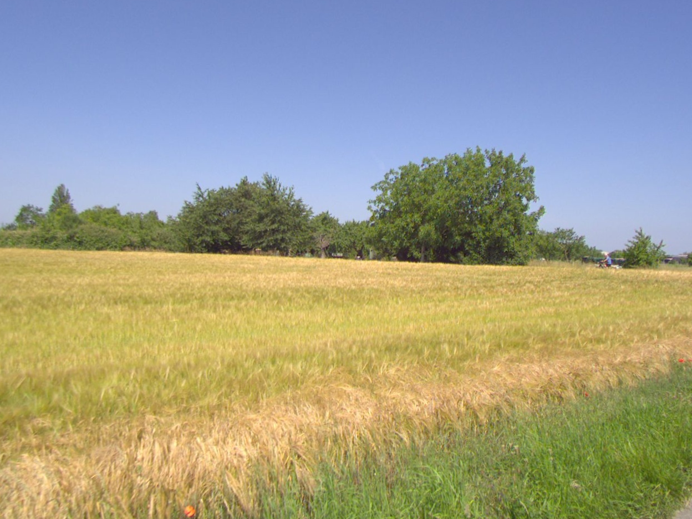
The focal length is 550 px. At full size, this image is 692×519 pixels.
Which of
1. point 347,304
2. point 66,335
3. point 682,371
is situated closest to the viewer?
point 682,371

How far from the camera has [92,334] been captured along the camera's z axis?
1032 centimetres

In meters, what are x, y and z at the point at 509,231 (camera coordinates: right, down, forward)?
(13.40, -2.22, 45.79)

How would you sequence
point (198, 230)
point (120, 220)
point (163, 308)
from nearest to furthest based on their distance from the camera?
1. point (163, 308)
2. point (198, 230)
3. point (120, 220)

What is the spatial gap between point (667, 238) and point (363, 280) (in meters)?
44.9

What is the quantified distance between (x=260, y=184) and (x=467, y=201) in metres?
28.3

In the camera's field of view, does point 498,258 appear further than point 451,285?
Yes

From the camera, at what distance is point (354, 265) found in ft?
141

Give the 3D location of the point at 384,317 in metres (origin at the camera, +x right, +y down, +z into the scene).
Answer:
(1.06, 1.56, 15.31)

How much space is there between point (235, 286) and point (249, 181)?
1902 inches

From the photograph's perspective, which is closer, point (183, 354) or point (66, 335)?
point (183, 354)

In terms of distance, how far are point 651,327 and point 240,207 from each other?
5619 centimetres

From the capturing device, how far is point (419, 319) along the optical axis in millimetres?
15732

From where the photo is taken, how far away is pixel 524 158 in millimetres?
49032

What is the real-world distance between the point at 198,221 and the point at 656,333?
54937 mm

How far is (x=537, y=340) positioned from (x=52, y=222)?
67.8 meters

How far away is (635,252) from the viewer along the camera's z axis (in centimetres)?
5758

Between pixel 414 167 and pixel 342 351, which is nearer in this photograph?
pixel 342 351

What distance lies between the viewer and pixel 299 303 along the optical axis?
17.3m

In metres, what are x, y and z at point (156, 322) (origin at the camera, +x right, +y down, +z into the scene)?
(-4.22, 1.37, 12.08)

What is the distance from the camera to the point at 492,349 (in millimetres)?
9137

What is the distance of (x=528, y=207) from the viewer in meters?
50.0

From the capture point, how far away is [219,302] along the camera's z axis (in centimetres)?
1587
